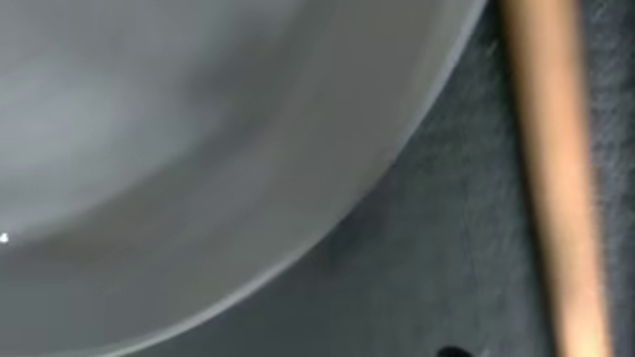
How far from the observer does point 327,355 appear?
5.24 inches

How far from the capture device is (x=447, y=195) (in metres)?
0.116

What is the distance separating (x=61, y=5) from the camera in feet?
0.337

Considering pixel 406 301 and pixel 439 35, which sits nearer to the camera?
pixel 439 35

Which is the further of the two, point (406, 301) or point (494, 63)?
point (406, 301)

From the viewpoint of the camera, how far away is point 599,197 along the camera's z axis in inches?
4.45

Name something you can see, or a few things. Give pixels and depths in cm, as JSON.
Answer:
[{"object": "pale grey-green plate", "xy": [19, 39], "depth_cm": 10.6}]

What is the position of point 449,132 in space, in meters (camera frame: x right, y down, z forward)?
(0.020, -0.007, 0.111)

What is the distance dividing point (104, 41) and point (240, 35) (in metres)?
0.023

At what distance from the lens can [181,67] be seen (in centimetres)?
10.6

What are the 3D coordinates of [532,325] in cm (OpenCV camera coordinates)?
(3.7, 2.5, 12.5)

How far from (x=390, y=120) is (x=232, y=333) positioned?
54mm

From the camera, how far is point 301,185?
0.117m

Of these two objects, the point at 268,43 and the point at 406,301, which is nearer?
the point at 268,43

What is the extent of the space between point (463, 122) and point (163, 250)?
56 mm

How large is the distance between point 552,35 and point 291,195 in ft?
0.157

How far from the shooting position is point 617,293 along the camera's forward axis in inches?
4.72

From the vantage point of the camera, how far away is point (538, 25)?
0.325 ft
